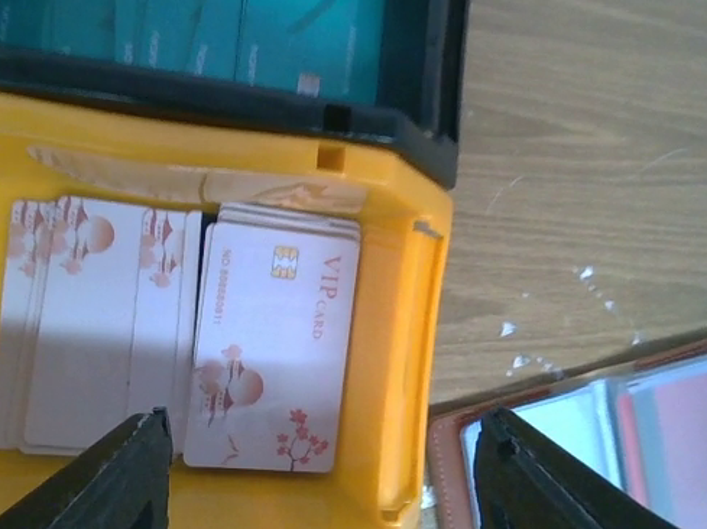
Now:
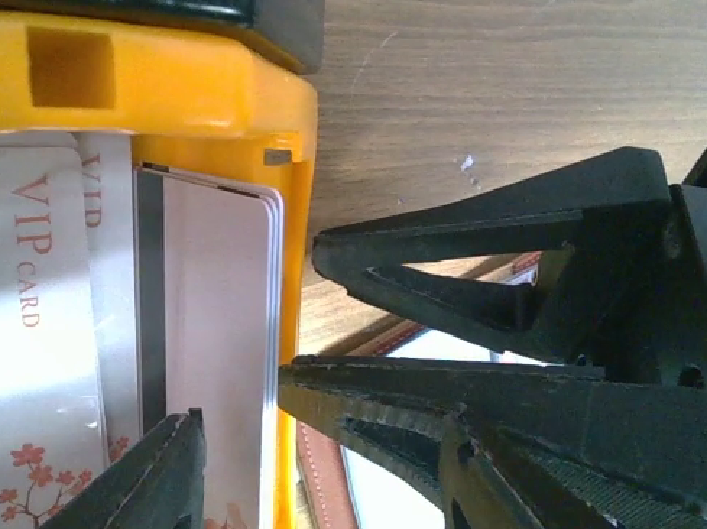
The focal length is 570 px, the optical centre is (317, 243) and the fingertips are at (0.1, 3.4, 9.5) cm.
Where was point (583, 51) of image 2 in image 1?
[698, 195]
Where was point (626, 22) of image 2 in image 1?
out of view
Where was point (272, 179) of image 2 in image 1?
[417, 244]
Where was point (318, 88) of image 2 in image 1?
[458, 204]
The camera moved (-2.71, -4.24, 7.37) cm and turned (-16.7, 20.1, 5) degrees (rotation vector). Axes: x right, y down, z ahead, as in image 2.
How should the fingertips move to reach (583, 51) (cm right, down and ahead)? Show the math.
Same point in image 1: (698, 195)
Lens distortion: small
Corrected for the turn = (698, 195) rotated by (16.7, -20.1, -5) degrees = (459, 15)
Shift in x = 459 - 583 = -124 px
Pixels from centre = 459 - 317 = 142 px
Depth = (focal length * move right - pixels from centre * move ahead) / shift = (570 * (-2.71) - 142 * 7.37) / (-124) = (-1544.7 - 1046.54) / (-124) = -2591.24 / (-124) = 20.9 cm
Right of the camera: about 9.9 cm
Down from the camera: about -7.1 cm
Offset = (right, down, depth) - fingertips = (9.9, -7.1, 20.9) - (0.1, 3.4, 9.5) = (9.8, -10.5, 11.4) cm
Between the fingers? no
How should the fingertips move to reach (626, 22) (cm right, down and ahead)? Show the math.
Same point in image 1: out of view, so can't triangulate
Estimated depth: about 22.5 cm
Right of the camera: about 12.4 cm
Down from the camera: about -8.8 cm
Offset = (right, down, depth) - fingertips = (12.4, -8.8, 22.5) - (0.1, 3.4, 9.5) = (12.3, -12.2, 13.0) cm
Between the fingers? no
